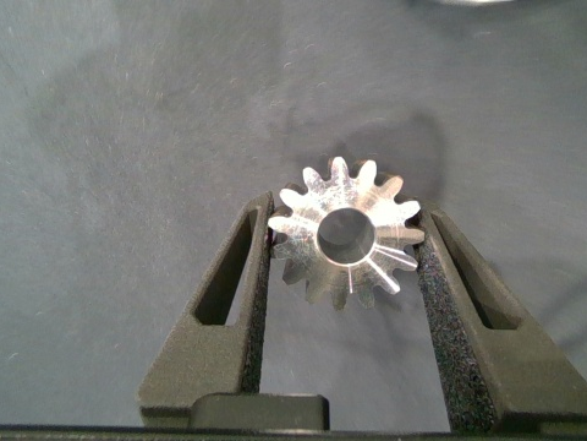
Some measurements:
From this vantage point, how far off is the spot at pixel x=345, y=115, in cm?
16.1 cm

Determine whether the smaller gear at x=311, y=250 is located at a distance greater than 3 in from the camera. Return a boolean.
true

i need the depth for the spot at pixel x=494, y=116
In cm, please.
15.6 cm

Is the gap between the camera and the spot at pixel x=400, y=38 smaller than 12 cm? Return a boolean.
false

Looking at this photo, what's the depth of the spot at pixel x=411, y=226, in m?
0.109 m

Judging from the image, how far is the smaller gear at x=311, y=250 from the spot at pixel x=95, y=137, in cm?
12.1 cm

